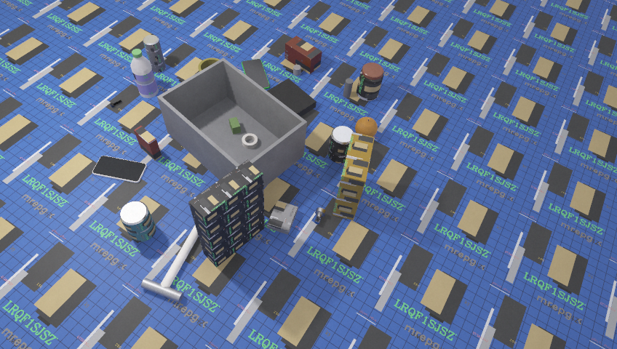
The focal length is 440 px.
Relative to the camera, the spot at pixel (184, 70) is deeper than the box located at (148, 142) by 0.3 metres.
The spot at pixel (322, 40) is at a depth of 1.8 metres.
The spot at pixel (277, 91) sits 1.6 metres from the camera.
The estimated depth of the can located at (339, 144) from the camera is 1.4 metres.
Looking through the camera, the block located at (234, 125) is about 1.5 metres away.
